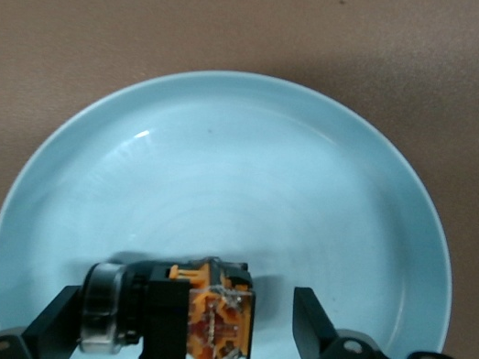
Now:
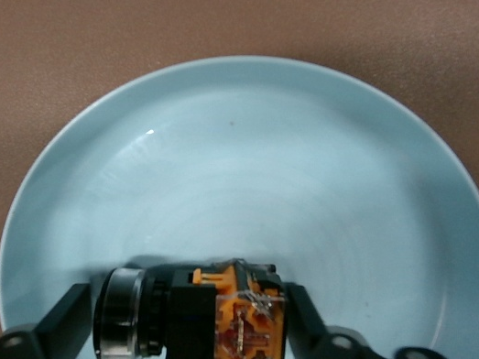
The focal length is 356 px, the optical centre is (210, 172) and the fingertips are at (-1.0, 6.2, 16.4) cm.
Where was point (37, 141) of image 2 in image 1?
[28, 145]
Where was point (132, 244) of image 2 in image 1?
[116, 241]
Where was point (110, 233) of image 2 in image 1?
[95, 230]
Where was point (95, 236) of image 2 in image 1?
[82, 234]
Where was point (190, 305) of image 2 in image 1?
[165, 298]
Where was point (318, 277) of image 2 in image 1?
[288, 274]
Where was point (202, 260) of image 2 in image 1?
[181, 257]
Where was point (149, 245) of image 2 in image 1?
[132, 243]
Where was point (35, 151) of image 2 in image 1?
[26, 154]
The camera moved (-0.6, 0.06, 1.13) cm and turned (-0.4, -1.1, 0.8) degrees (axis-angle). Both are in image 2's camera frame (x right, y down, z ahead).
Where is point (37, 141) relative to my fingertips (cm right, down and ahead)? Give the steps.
Same point in image 1: (28, 145)
Lens distortion: small
Without the rotation = (28, 145) rotated by (0.4, 1.1, -0.8) degrees = (36, 145)
Parallax in y = 145 - 141 = 4 px, too small to triangulate
Depth by eye ≈ 14.5 cm
Right of the camera = (x - centre x) · depth / focal length = (37 - 210) · 14.5 / 356 = -7.0 cm
Down from the camera = (y - centre y) · depth / focal length = (141 - 172) · 14.5 / 356 = -1.3 cm
Offset = (right, down, depth) - fingertips = (-7.0, -1.3, 14.5) - (-1.0, 6.2, 16.4) = (-6.0, -7.5, -1.9) cm
Is that point where the fingertips would close? no
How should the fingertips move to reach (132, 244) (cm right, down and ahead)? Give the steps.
Same point in image 1: (116, 241)
Lens distortion: small
Without the rotation = (116, 241) rotated by (0.4, 1.1, -0.8) degrees = (124, 239)
Parallax in x = 124 - 132 = -8 px, too small to triangulate
Depth by eye ≈ 14.6 cm
Right of the camera = (x - centre x) · depth / focal length = (132 - 210) · 14.6 / 356 = -3.2 cm
Down from the camera = (y - centre y) · depth / focal length = (244 - 172) · 14.6 / 356 = 3.0 cm
Offset = (right, down, depth) - fingertips = (-3.2, 3.0, 14.6) - (-1.0, 6.2, 16.4) = (-2.2, -3.2, -1.8) cm
Is that point where the fingertips would close? no
